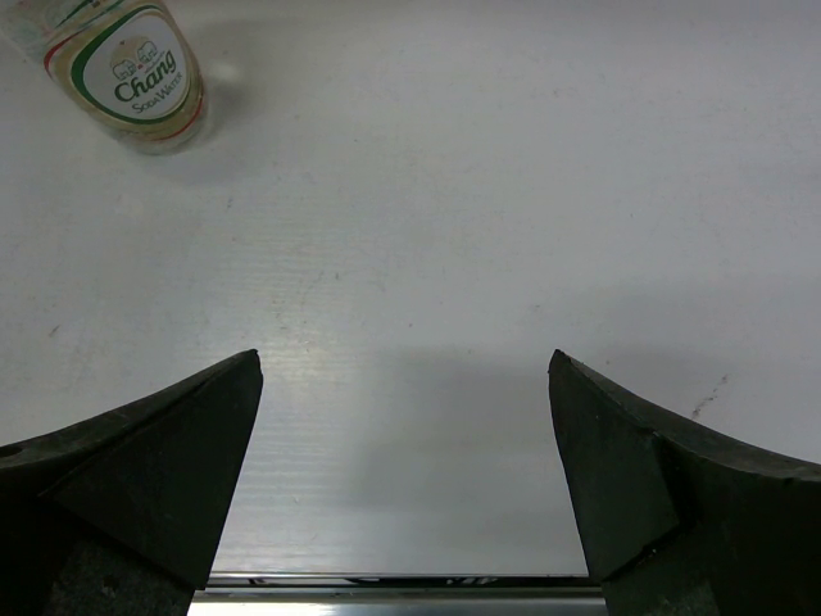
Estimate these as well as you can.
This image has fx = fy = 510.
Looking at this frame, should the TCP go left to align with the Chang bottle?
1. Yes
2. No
1
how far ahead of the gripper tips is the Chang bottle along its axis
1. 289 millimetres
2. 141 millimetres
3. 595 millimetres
2
